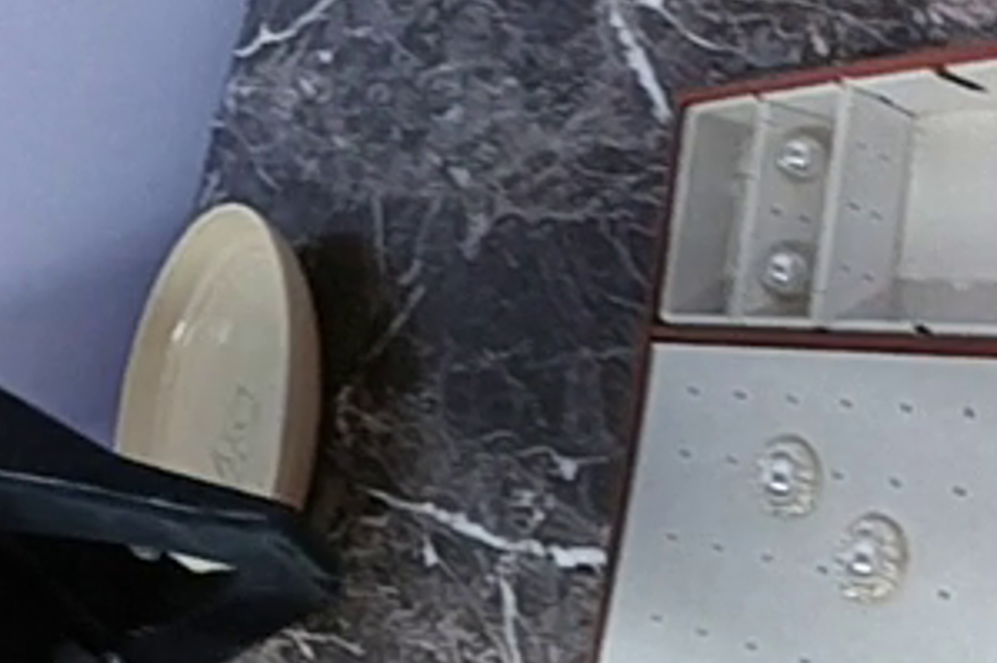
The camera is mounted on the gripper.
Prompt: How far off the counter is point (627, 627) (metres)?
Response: 0.02 metres.

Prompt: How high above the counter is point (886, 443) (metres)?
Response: 0.02 metres.

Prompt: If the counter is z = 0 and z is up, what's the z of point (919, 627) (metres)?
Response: 0.02 metres.

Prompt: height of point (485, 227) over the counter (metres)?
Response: 0.00 metres.

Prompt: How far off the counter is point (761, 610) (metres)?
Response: 0.02 metres.

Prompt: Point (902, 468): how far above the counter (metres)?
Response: 0.02 metres.

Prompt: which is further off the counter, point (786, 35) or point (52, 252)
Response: Point (52, 252).

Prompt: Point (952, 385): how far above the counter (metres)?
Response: 0.02 metres.

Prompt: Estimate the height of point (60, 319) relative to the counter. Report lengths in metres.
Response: 0.05 metres.

